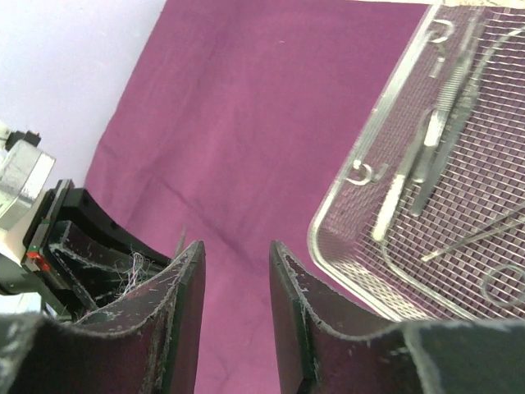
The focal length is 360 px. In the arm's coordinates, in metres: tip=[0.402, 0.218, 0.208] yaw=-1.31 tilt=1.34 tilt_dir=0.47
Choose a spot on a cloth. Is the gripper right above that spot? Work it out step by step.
Cloth: pixel (257, 81)
Where the gripper would land: (368, 286)
Error right in the picture ~ -0.126 m
Error up in the picture ~ 0.274 m
Picture right, in the arm's axes = (cos(yaw), sin(yaw)) = (cos(-1.31), sin(-1.31)) = (0.258, -0.966)
Picture up, in the arm's axes = (-sin(yaw), cos(yaw)) = (0.966, 0.258)
Move = error right * picture right + error up * picture up = -0.126 * (0.258, -0.966) + 0.274 * (0.966, 0.258) = (0.232, 0.192) m
Goal = tip + move = (0.402, 0.218) + (0.232, 0.192) = (0.634, 0.410) m
Length of the move = sqrt(0.232**2 + 0.192**2) = 0.301 m
Lined up (within 0.02 m)? 0.301 >= 0.02, so no
